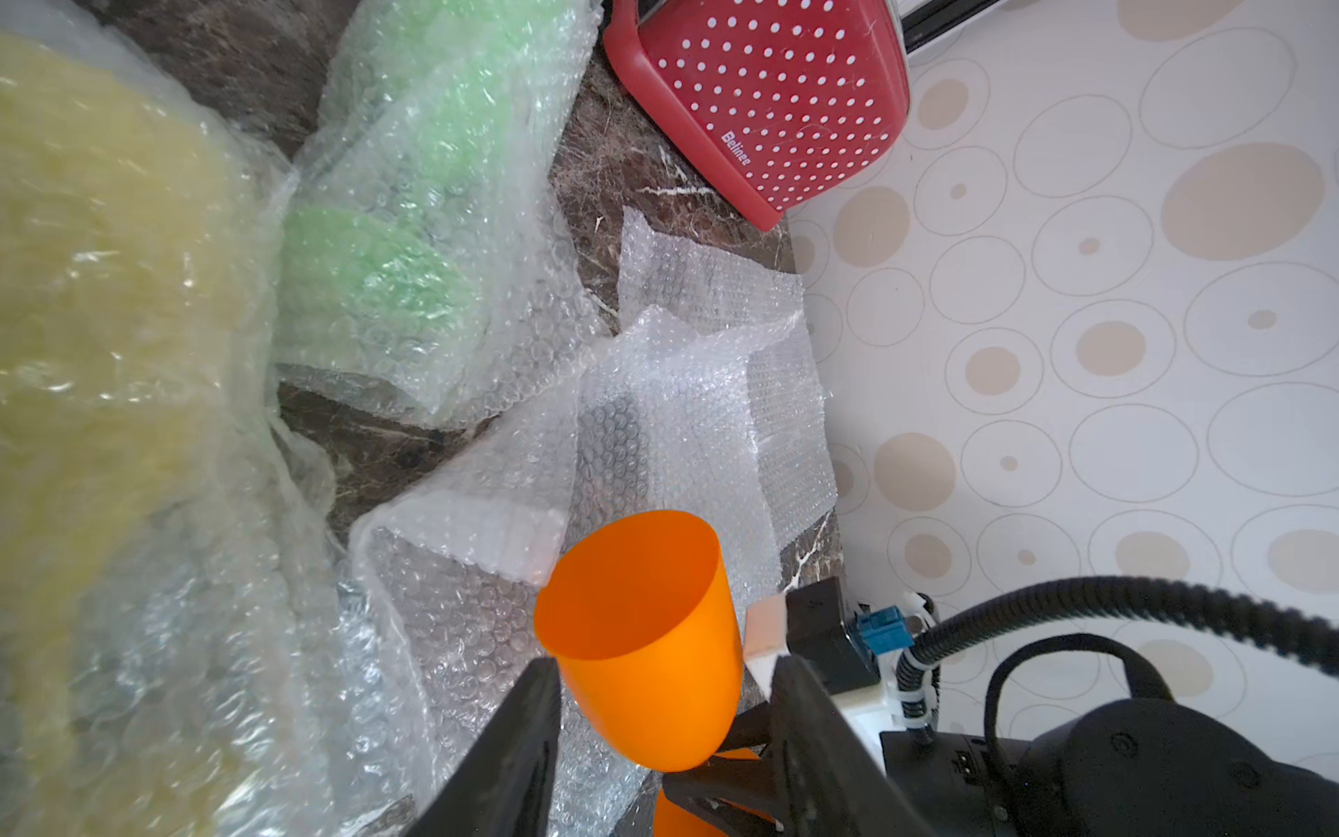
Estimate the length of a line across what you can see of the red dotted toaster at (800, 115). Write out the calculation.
Actual span ≈ 23.3 cm
Edge pixels: (650, 115), (906, 115)
Apparent span = 906 - 650 = 256 px
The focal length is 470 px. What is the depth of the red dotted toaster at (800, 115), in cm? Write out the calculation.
Distance = focal length * actual span / apparent span = 470 * 23.3 / 256 = 42.8 cm
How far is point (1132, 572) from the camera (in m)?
0.533
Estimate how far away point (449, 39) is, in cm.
18.0
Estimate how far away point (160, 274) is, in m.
0.110
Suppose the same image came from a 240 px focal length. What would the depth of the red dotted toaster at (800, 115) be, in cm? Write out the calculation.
Distance = focal length * actual span / apparent span = 240 * 23.3 / 256 = 21.8 cm
